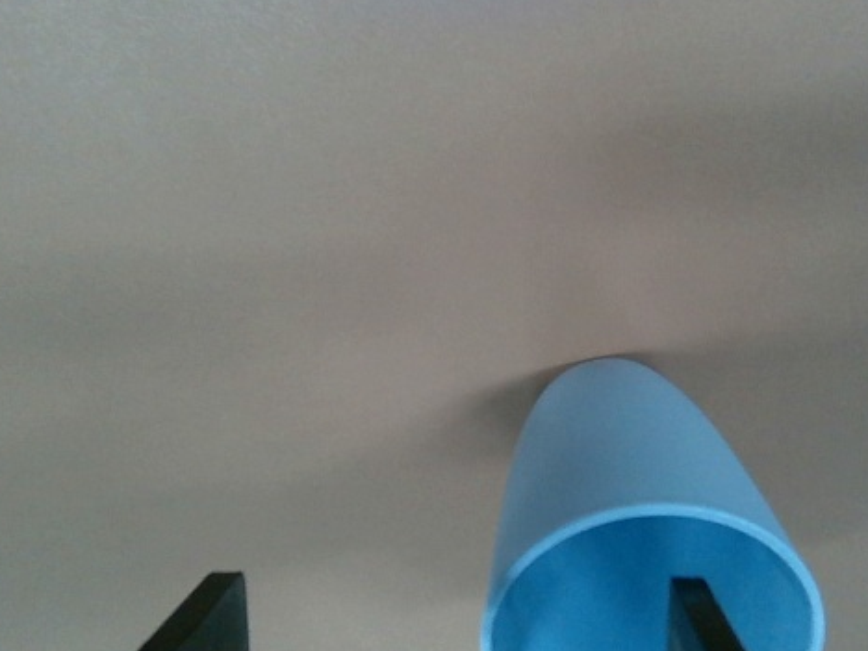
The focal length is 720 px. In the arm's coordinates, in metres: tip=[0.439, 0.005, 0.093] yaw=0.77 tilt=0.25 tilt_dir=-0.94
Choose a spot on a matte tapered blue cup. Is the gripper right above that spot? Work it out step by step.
Matte tapered blue cup: at (627, 497)
Where the gripper would land: (486, 404)
Error right in the picture ≈ 0.035 m
Error up in the picture ≈ 0.027 m (as if seen from straight overhead; perspective puts the point's pixel below the landing spot)
Picture right, in the arm's axes = (cos(yaw), sin(yaw)) = (cos(0.77), sin(0.77)) = (0.718, 0.696)
Picture up, in the arm's axes = (-sin(yaw), cos(yaw)) = (-0.696, 0.718)
Move = error right × picture right + error up × picture up = 0.035 × (0.718, 0.696) + 0.027 × (-0.696, 0.718) = (0.006, 0.044) m
Target = tip + move = (0.439, 0.005) + (0.006, 0.044) = (0.445, 0.049) m
Distance to move = √(0.006² + 0.044²) = 0.044 m
Lined up (within 0.02 m)? 0.044 ≥ 0.02, so no
